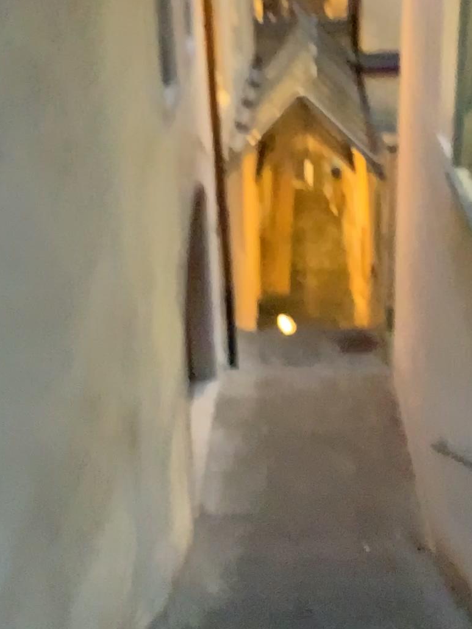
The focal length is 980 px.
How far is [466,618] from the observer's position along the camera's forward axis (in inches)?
181

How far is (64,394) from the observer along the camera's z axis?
10.2ft

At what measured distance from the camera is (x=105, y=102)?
398cm

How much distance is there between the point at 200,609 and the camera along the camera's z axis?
4.88 m

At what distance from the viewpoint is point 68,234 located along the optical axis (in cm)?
317

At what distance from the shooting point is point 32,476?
8.99 feet

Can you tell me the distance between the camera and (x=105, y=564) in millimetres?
3773
